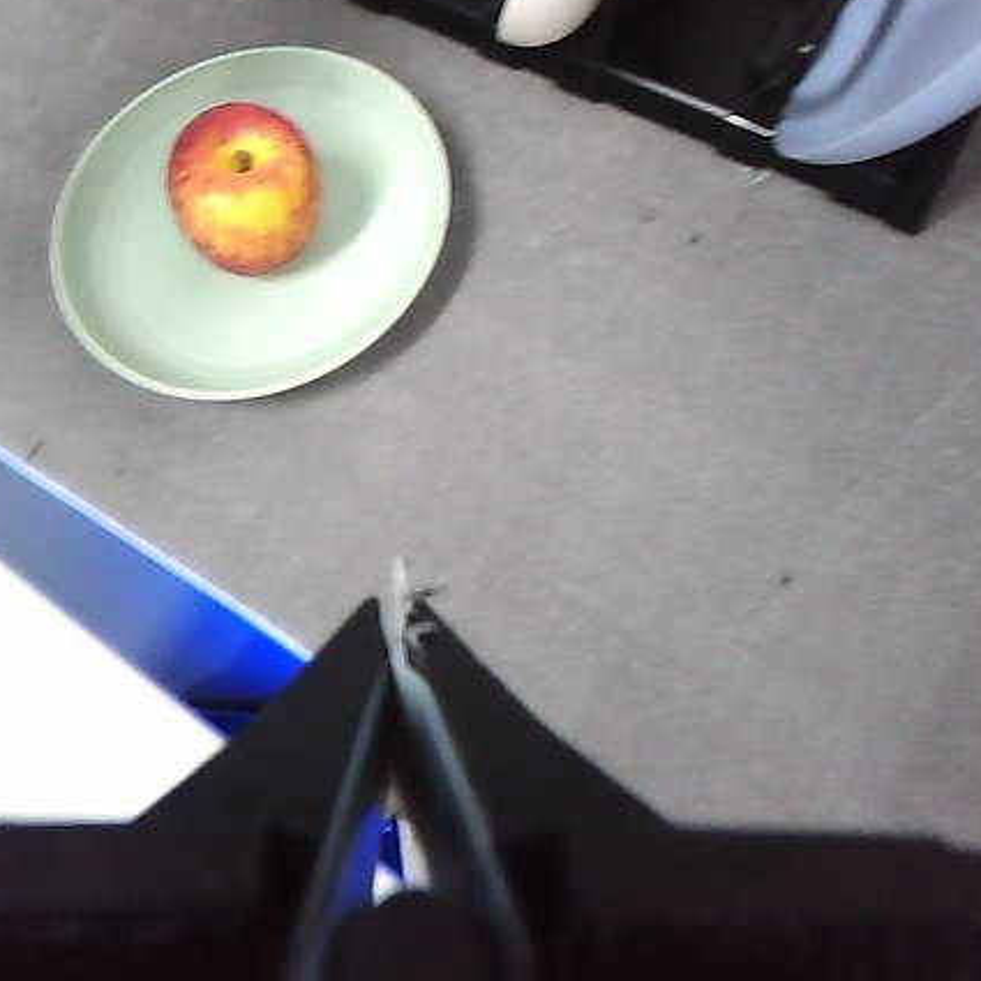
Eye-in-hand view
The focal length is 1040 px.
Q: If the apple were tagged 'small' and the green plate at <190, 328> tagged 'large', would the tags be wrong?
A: no
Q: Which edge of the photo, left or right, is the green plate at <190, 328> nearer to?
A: left
